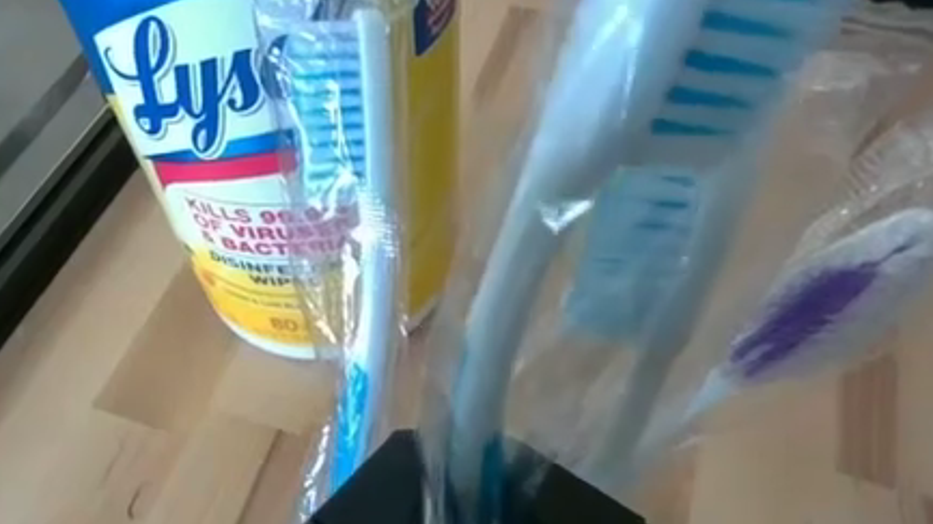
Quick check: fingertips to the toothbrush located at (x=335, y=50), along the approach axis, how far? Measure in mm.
58 mm or so.
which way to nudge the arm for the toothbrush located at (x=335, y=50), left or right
Left, I think.
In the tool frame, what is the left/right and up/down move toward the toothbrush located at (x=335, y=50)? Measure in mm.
Go 22 mm left and 63 mm up.
